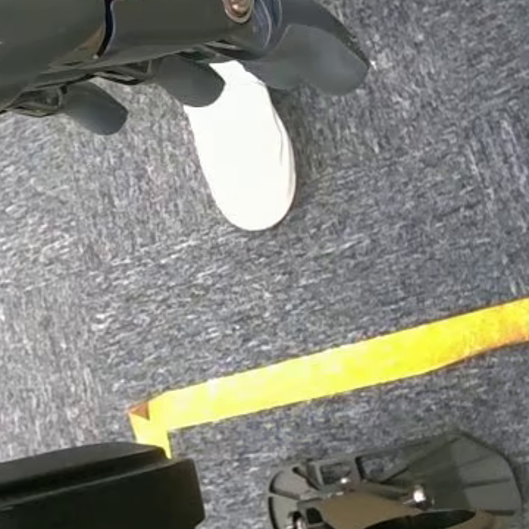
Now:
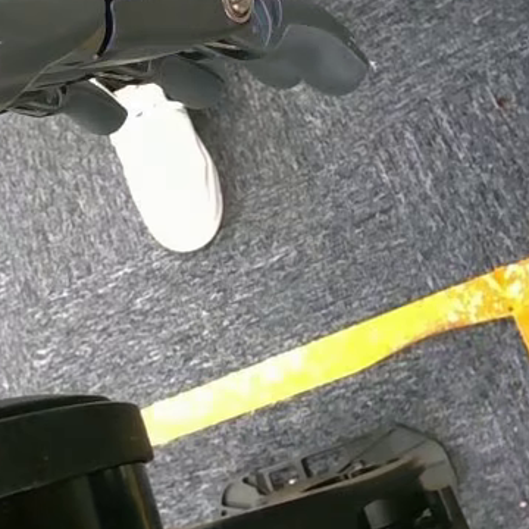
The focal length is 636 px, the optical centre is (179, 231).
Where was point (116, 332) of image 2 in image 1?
[176, 305]
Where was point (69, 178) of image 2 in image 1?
[139, 143]
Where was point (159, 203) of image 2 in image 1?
[230, 178]
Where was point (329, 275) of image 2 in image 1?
[403, 269]
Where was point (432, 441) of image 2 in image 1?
[498, 455]
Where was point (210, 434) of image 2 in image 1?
[263, 418]
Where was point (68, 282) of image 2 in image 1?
[131, 249]
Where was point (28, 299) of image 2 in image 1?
[90, 261]
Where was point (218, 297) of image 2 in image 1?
[282, 280]
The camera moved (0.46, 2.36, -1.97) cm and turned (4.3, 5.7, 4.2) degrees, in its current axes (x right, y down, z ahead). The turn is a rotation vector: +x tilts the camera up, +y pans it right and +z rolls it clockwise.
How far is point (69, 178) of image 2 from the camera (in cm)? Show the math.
Same point in image 1: (139, 143)
Lens distortion: small
Corrected for the turn = (139, 143) rotated by (-4.3, -5.7, -4.2) degrees = (71, 196)
Disparity in y = 196 - 178 = 18 px
Pixels from centre = 196 - 231 = -35 px
Depth = (focal length × move down - pixels from centre × move ahead) / disparity = (636 × 2.36 - (-35) × (-1.97)) / 18 = (1500.96 - 68.95) / 18 = 1432.01 / 18 = 79.6 cm
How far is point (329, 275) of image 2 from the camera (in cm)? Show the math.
Same point in image 1: (403, 269)
Lens distortion: small
Corrected for the turn = (403, 269) rotated by (-4.3, -5.7, -4.2) degrees = (339, 301)
Disparity in y = 301 - 275 = 26 px
Pixels from centre = 301 - 231 = 70 px
Depth = (focal length × move down - pixels from centre × move ahead) / disparity = (636 × 2.36 - 70 × (-1.97)) / 26 = (1500.96 - (-137.9)) / 26 = 1638.86 / 26 = 63.0 cm
